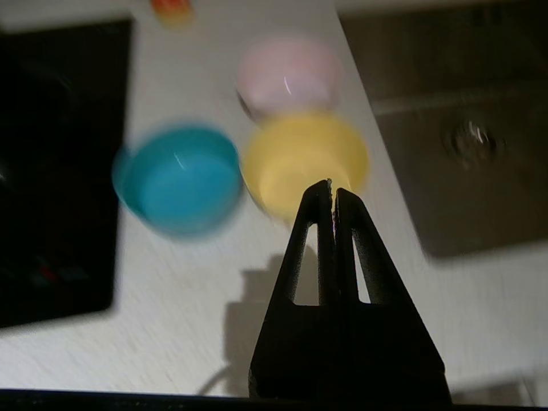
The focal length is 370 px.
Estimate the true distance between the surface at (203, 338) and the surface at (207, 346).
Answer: 0.3 in
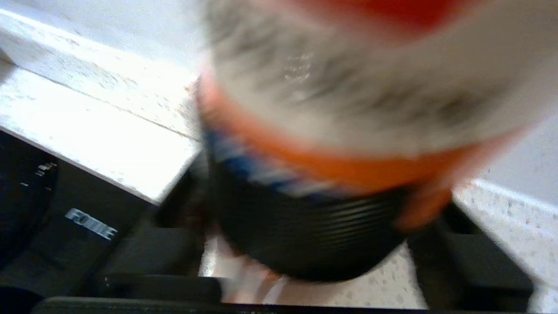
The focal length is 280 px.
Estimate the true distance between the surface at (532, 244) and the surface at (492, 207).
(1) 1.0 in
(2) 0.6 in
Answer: (1)
